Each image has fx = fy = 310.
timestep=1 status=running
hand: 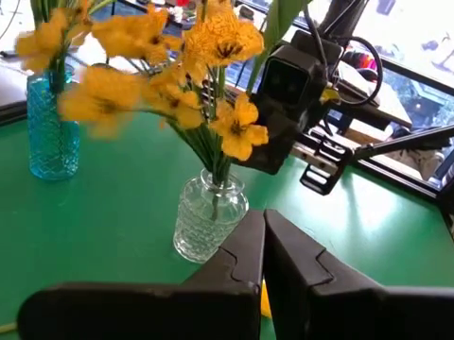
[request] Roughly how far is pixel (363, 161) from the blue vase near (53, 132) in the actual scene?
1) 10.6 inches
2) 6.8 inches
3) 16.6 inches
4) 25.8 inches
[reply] 4
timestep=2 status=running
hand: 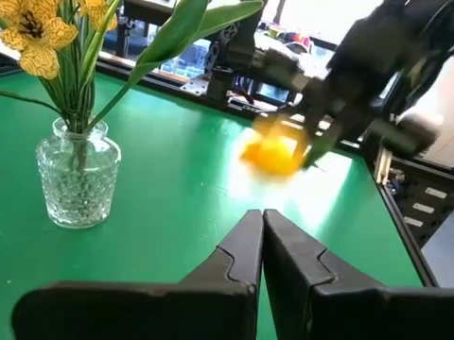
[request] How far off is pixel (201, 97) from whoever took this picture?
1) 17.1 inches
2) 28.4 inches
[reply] 2
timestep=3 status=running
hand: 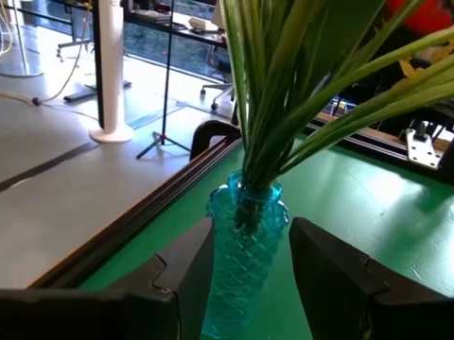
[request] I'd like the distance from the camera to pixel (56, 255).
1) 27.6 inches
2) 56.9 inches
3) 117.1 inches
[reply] 2
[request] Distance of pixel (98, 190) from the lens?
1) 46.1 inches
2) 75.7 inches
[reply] 2
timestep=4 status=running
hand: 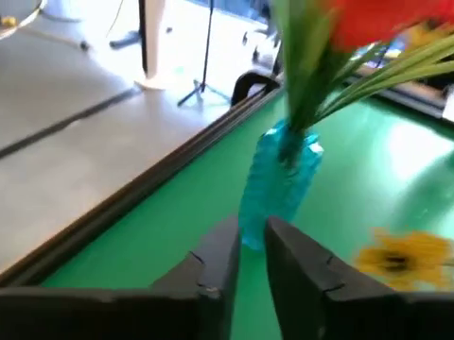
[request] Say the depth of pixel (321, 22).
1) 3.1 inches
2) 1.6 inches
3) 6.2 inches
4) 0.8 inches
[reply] 3
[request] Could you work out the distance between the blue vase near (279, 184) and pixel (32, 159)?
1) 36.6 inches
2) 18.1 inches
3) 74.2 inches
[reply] 3
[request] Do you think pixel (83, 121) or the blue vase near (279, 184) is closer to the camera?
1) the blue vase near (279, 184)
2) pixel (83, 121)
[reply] 1
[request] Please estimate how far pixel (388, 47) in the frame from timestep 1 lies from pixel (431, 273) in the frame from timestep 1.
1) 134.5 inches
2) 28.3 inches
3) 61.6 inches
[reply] 1
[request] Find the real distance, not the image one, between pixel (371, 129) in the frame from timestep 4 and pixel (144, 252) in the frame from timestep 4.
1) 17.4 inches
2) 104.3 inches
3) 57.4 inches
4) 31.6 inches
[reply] 1
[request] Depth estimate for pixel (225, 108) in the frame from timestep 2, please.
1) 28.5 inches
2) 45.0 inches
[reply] 1
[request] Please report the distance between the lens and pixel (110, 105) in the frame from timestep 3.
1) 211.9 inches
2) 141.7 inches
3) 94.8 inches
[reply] 3
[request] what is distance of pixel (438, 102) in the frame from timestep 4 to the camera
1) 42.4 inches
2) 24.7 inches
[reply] 2
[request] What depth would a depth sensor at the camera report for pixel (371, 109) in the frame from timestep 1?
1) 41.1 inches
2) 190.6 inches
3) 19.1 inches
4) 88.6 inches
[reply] 1
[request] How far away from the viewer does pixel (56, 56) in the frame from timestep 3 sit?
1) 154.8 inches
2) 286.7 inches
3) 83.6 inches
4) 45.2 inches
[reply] 1
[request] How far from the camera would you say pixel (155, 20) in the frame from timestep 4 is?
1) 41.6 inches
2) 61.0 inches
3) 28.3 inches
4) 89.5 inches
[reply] 4
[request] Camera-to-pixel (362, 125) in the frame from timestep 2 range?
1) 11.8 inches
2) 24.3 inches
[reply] 1
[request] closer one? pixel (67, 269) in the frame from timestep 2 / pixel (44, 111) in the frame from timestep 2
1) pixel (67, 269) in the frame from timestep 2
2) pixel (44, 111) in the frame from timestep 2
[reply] 1
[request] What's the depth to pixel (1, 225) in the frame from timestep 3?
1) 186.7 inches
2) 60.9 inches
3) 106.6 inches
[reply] 2
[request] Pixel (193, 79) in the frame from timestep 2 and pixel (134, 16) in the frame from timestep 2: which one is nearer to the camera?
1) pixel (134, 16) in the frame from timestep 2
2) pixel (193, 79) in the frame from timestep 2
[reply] 2
